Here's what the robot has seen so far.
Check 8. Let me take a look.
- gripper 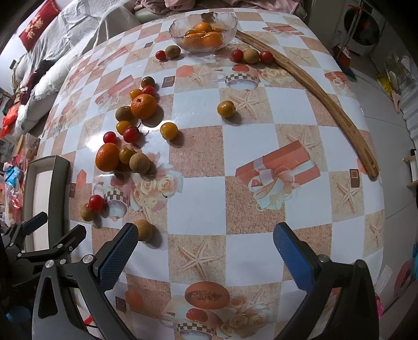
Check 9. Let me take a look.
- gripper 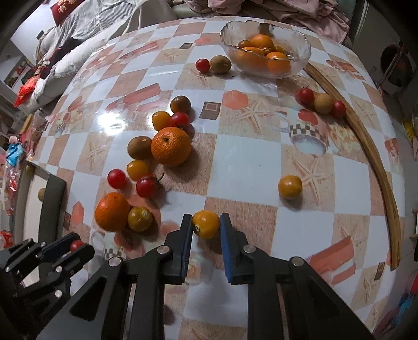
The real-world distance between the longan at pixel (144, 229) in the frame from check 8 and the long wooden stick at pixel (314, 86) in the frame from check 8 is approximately 0.29 metres.
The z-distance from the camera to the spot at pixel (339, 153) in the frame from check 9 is 0.13 metres.
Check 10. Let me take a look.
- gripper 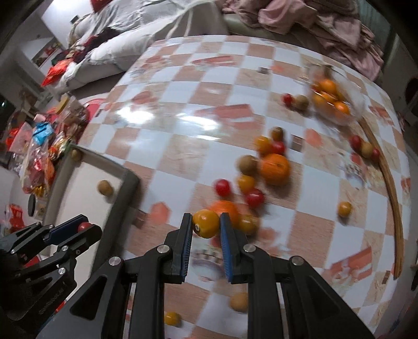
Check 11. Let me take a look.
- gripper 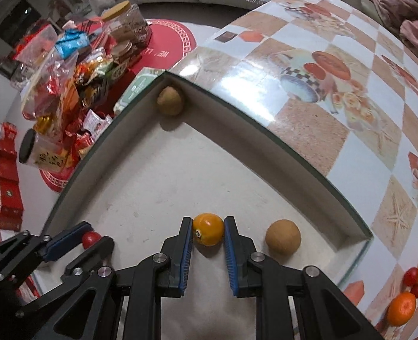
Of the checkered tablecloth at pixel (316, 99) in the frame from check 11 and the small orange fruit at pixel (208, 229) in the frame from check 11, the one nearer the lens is the small orange fruit.
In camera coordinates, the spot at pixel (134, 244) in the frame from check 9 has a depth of 0.14 metres.
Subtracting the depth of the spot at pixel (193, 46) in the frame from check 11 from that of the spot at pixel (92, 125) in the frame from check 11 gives -0.08 metres.
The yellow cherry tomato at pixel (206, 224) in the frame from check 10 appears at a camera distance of 0.11 metres.
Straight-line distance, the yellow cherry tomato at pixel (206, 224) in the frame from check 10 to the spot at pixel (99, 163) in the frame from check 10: 0.25 metres.
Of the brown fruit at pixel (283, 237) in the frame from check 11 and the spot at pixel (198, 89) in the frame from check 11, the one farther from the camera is the spot at pixel (198, 89) in the frame from check 11.
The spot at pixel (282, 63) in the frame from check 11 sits 0.16 metres from the camera.
